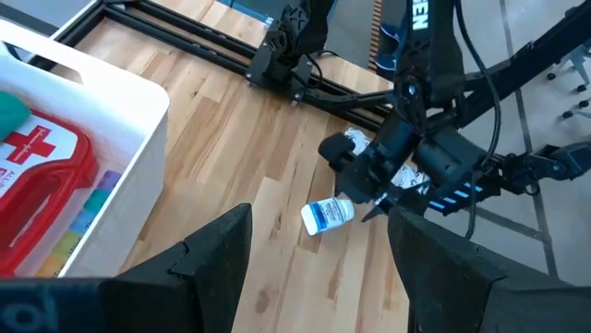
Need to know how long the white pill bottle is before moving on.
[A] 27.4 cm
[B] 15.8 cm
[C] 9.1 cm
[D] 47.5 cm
[C] 9.1 cm
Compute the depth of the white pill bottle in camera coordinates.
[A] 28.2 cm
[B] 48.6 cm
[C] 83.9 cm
[B] 48.6 cm
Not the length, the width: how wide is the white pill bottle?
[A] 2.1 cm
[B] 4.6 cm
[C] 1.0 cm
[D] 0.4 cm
[B] 4.6 cm
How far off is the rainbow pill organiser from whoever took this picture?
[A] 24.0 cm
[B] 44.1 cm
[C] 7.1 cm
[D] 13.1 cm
[B] 44.1 cm
